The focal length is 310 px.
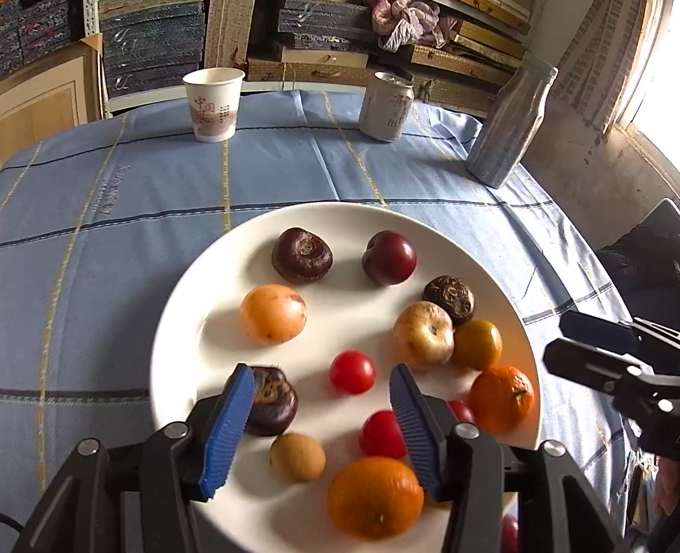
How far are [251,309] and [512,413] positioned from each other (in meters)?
0.17

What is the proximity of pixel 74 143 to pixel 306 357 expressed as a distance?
45.1 cm

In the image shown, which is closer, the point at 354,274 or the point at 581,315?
the point at 581,315

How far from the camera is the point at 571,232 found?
0.38 m

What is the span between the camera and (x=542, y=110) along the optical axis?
311 millimetres

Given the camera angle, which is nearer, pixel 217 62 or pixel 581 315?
pixel 581 315

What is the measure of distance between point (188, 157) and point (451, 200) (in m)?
0.31

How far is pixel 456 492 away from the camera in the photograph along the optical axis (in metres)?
0.06

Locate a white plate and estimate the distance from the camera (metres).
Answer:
[204,285], 0.182 metres

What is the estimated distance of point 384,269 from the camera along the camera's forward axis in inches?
8.62

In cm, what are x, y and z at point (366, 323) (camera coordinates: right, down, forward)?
(1.8, 3.3, 21.6)

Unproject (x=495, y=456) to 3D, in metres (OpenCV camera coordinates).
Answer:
(0.040, 0.045, 0.062)

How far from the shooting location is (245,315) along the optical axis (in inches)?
6.87

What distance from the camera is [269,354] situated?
0.19 m

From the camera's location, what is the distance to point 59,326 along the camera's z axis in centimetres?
16.2

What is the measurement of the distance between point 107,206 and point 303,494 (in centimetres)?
30.5

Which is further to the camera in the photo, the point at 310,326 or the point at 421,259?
the point at 421,259

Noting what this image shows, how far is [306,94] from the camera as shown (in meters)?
0.43
